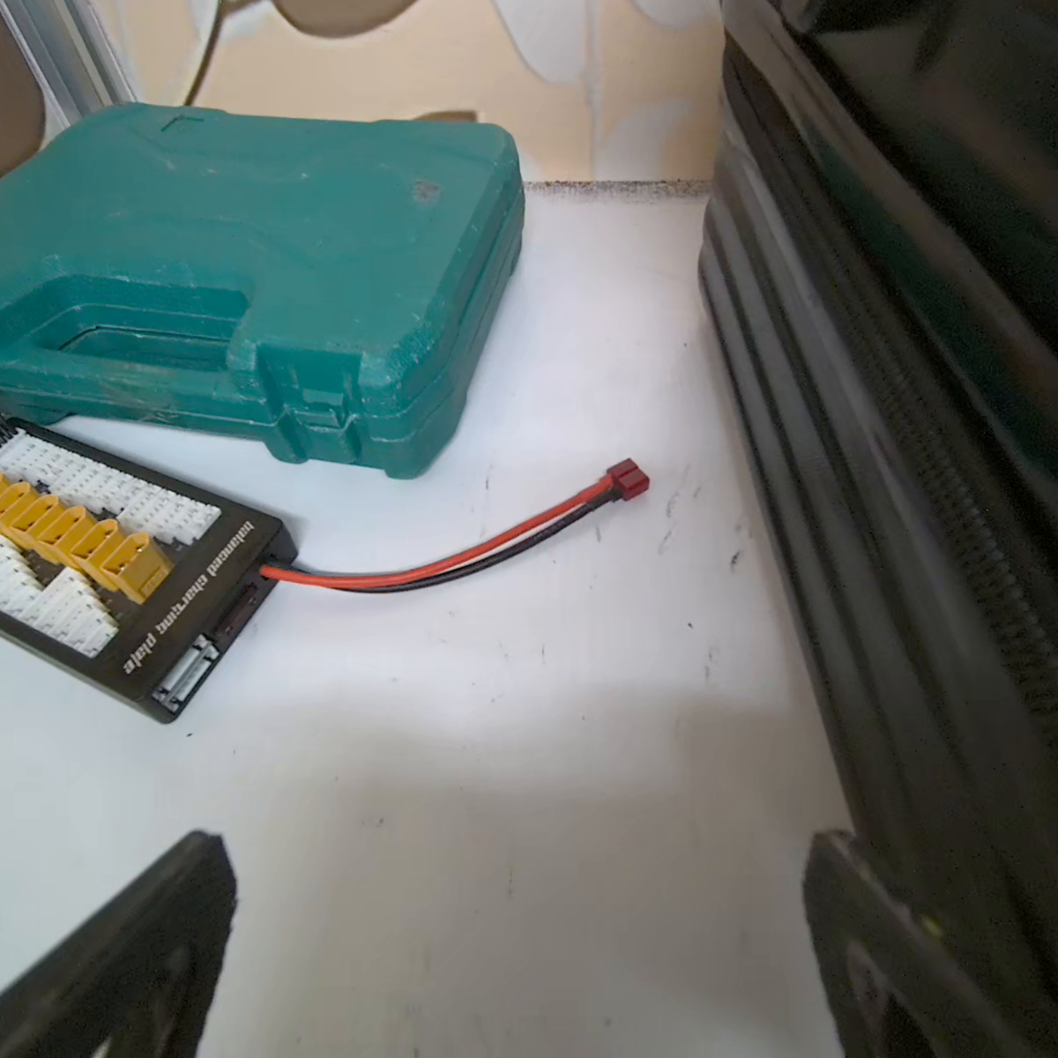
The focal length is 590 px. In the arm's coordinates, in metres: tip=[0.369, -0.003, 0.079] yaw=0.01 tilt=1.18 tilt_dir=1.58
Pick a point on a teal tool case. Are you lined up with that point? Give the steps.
Teal tool case: pixel (212, 270)
Going straight down, the gripper lands at: (521, 932)
Gap right in the picture: about -0.118 m
Gap up in the picture: about 0.196 m
Picture right, in the arm's axes = (cos(yaw), sin(yaw)) = (cos(0.01), sin(0.01)) = (1.000, 0.010)
Picture up, in the arm's axes = (-sin(yaw), cos(yaw)) = (-0.010, 1.000)
Move = gap right * picture right + gap up * picture up = -0.118 * (1.000, 0.010) + 0.196 * (-0.010, 1.000) = (-0.120, 0.195) m
Goal = tip + move = (0.369, -0.003) + (-0.120, 0.195) = (0.249, 0.192) m
Distance to move = sqrt((-0.120)^2 + 0.195^2) = 0.229 m
Lined up (within 0.02 m)? 0.229 >= 0.02, so no
